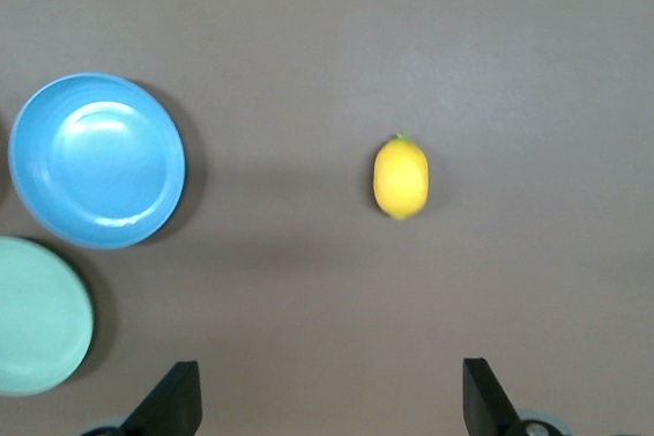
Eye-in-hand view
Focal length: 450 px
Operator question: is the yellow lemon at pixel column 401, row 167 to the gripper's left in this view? No.
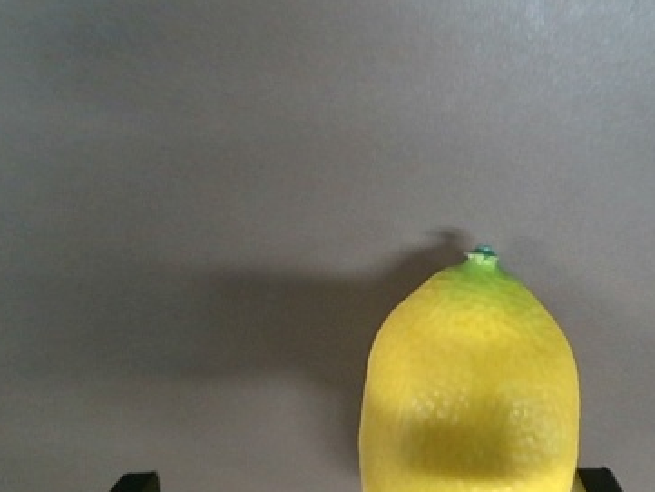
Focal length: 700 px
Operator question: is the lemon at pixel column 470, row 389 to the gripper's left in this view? No.
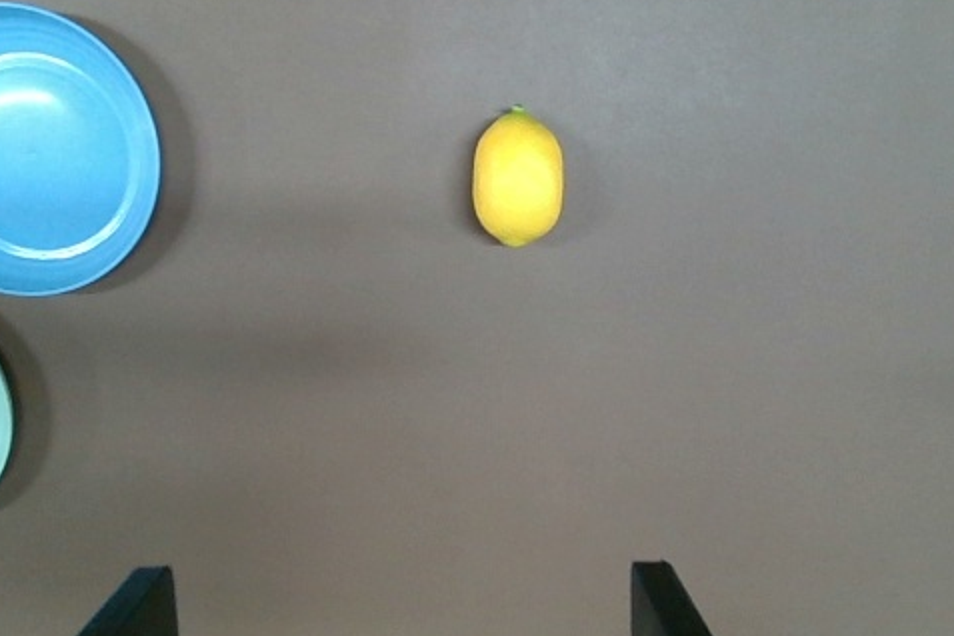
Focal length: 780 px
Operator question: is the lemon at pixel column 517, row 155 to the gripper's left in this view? No.
